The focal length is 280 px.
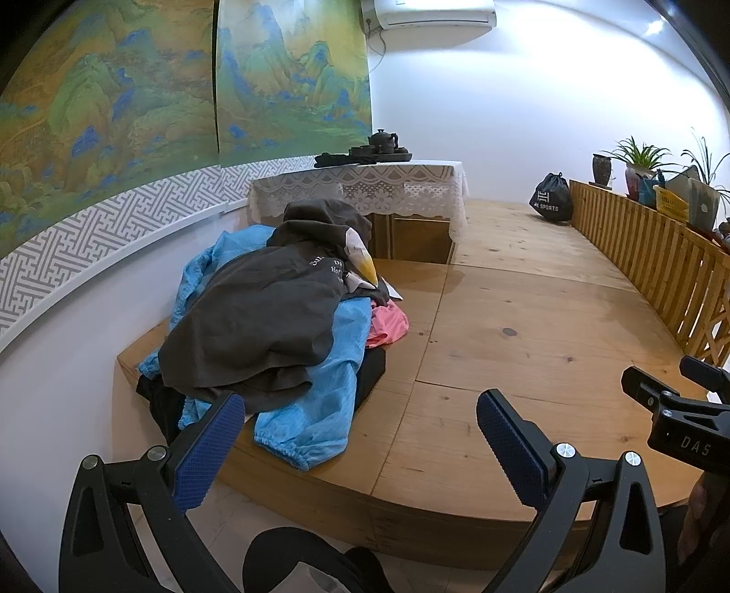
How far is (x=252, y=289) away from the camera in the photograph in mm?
422

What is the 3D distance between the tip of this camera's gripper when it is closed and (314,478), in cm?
25.1

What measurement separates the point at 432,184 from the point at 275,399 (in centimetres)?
67.2

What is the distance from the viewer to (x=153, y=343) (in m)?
0.571

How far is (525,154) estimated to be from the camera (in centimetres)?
152.2

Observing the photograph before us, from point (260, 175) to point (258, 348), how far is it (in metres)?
0.855

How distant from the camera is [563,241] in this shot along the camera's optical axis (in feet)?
3.323

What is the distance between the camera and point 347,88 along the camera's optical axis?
138.3 cm

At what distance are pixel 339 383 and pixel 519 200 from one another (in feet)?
6.614

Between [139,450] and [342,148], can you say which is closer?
[139,450]

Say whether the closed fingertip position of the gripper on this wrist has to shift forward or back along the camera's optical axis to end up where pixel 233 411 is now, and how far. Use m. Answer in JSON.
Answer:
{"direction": "back", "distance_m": 0.035}

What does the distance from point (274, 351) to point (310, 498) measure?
0.799ft

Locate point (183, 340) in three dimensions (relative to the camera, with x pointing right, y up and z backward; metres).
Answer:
(-0.271, -0.047, -0.367)

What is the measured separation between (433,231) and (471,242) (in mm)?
344

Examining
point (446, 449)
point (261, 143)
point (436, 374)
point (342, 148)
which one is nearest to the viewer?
point (446, 449)

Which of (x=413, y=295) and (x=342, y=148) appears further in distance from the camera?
(x=342, y=148)

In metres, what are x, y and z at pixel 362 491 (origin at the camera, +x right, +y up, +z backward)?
(0.003, -0.213, -0.277)

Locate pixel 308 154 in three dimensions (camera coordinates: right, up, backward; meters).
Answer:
(-0.255, 0.767, -1.210)

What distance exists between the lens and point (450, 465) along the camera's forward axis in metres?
0.293

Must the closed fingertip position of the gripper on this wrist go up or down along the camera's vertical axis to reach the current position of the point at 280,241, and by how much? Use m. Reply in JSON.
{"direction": "up", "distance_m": 0.158}

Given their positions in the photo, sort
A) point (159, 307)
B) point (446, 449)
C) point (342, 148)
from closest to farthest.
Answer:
point (446, 449), point (159, 307), point (342, 148)

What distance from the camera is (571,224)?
1.275 m

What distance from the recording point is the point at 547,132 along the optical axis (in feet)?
4.430

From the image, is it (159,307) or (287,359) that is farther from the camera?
(159,307)

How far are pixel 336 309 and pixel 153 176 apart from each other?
2.015 ft

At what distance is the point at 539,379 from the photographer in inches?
15.23

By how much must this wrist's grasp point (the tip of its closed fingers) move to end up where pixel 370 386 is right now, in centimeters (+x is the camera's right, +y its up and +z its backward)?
(1.6, -8.3, -29.0)
